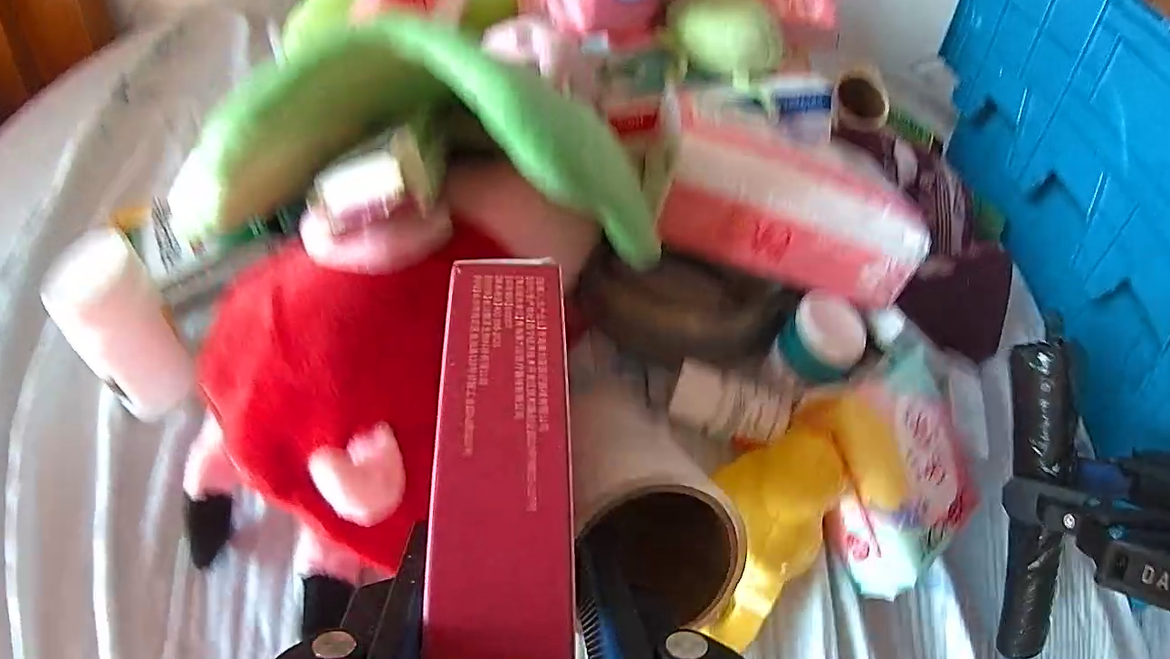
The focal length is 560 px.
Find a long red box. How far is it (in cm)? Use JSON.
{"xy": [498, 511], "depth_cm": 9.8}
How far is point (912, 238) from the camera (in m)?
0.186
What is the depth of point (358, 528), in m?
0.150
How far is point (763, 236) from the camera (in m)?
0.208
